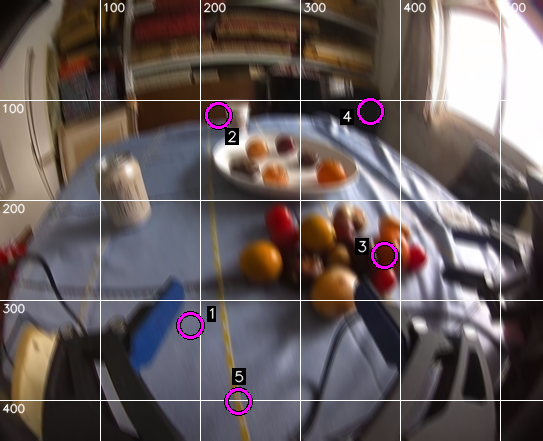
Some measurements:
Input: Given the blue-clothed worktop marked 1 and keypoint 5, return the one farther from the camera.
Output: The blue-clothed worktop marked 1
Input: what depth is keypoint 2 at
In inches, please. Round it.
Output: 48 in
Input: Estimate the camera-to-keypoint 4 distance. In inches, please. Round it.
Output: 54 in
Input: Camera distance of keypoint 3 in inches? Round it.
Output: 8 in
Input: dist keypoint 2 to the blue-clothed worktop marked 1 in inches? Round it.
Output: 53 in
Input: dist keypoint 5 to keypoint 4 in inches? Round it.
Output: 72 in
